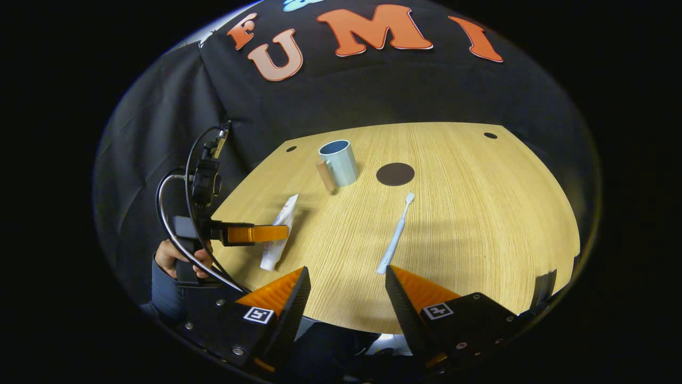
Judging by eye, point <378, 130> is 60.7 cm from the camera.
Relative to the camera, point <266, 215> sits at a depth of 41.0 cm.
Measured in 3D, the distance from point <313, 282> to point <378, 130> is 60.8 cm.
Comparing point <295, 119> and point <313, 282>, the smaller distance from the camera belongs to point <313, 282>.
In this photo, of point <487, 222> and point <233, 96>, the more distant one is point <233, 96>.
